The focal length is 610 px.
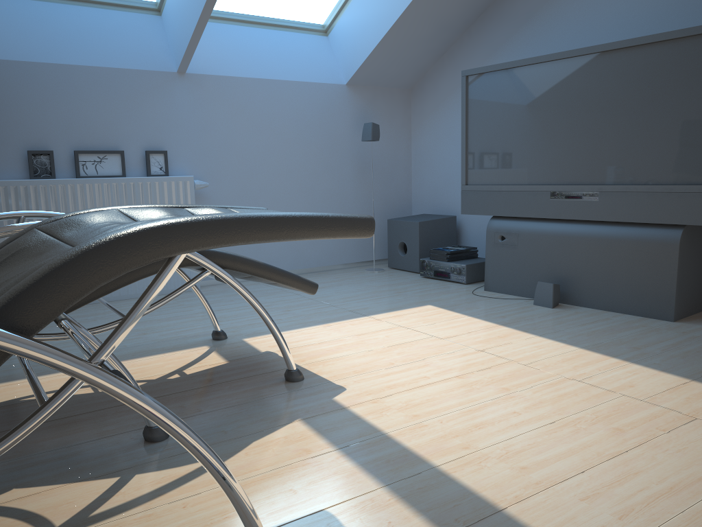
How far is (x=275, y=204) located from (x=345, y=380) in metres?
2.58

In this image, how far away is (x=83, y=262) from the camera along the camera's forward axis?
1009 mm

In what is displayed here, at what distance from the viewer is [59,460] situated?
173 cm

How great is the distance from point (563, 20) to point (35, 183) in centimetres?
348

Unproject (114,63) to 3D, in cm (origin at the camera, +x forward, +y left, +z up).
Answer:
(395, 154, 130)

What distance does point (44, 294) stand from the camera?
3.21 feet

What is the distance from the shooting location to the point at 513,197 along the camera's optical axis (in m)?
3.82

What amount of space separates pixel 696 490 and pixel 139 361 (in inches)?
83.6

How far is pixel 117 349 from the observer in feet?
9.33

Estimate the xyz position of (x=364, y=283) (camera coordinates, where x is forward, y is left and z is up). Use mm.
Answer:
(4419, -97, -142)

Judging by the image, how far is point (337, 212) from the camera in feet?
16.5

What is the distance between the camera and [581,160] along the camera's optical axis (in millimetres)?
3457

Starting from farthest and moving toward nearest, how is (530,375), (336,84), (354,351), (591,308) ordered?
(336,84) → (591,308) → (354,351) → (530,375)

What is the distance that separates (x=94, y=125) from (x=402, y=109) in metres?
2.54

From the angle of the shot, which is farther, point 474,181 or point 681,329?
point 474,181

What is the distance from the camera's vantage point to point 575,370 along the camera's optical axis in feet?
7.87

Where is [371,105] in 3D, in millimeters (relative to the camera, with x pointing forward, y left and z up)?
(5094, -175, 1324)

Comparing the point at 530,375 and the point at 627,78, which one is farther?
the point at 627,78

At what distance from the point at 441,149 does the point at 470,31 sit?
938 mm

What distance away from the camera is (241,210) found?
1751mm

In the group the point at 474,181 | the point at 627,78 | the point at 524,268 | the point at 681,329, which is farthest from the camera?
the point at 474,181

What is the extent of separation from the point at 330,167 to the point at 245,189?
0.77 metres
